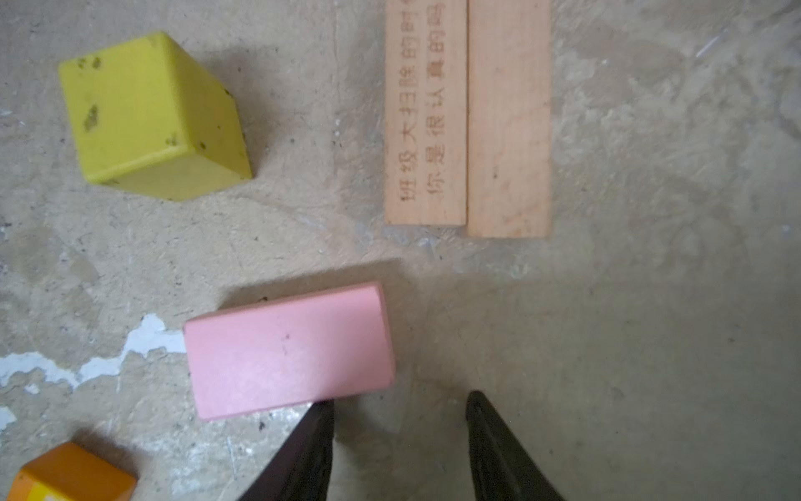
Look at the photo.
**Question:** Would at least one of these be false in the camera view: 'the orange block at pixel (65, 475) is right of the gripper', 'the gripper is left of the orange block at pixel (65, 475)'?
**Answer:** yes

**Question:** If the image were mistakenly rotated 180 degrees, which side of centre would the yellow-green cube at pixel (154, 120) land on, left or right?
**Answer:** right

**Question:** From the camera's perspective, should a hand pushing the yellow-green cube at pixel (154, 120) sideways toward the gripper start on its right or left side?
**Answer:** left

